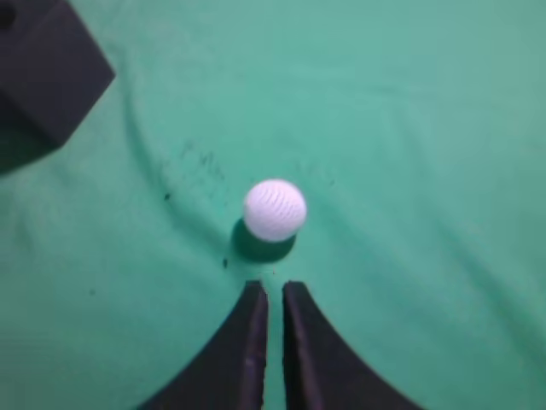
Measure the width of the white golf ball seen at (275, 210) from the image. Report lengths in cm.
3.8

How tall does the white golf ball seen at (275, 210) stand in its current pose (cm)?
3.6

